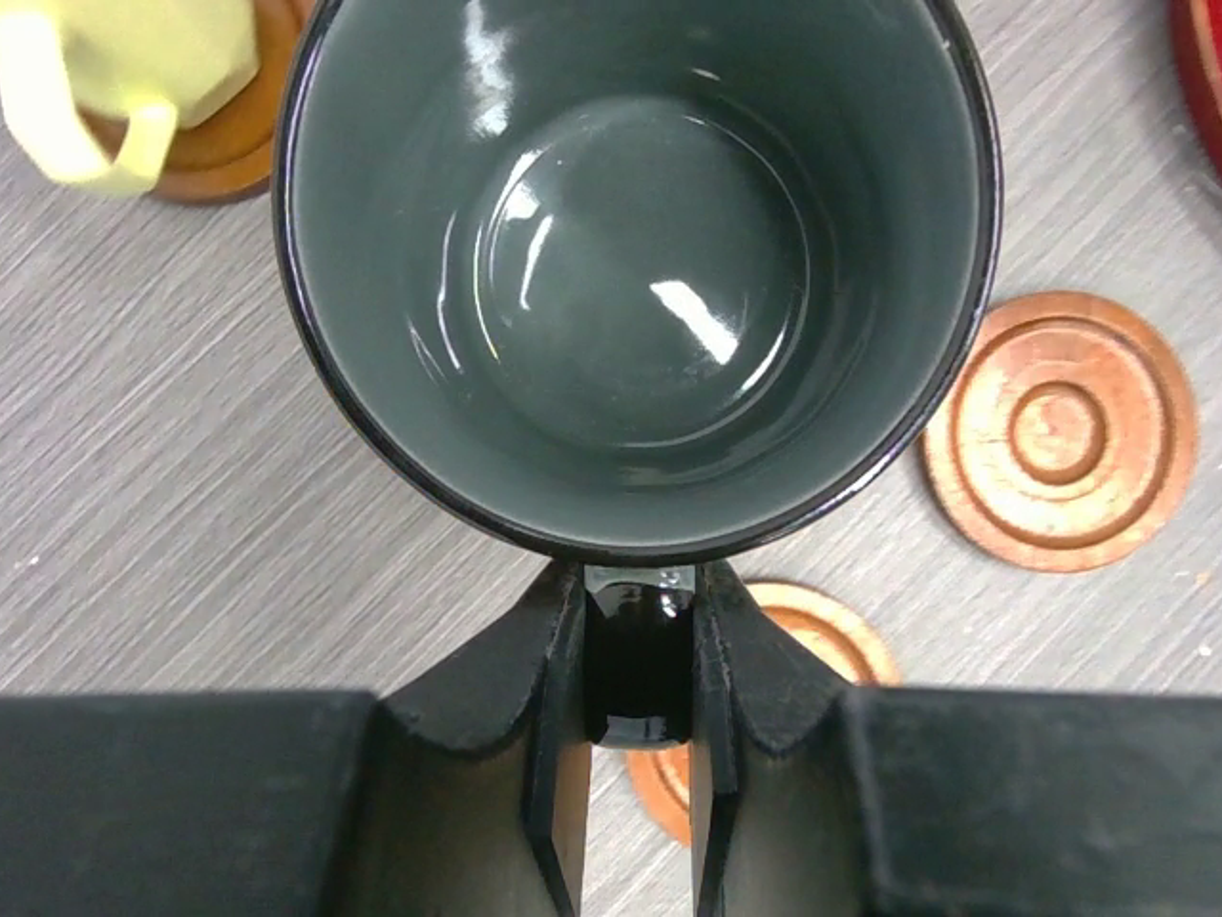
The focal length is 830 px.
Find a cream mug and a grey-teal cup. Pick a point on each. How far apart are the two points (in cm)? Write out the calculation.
Cream mug: at (147, 62), depth ≈ 24.4 cm
Grey-teal cup: at (636, 205), depth ≈ 13.8 cm
Difference across the image ≈ 16.7 cm
Depth difference = 24.4 - 13.8 = 10.6 cm
Total distance = sqrt(difference across the image^2 + depth difference^2) = sqrt(16.7^2 + 10.6^2) = 19.8 cm
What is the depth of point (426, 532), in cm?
31.7
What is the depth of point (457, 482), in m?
0.103
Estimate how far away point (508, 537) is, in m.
0.105
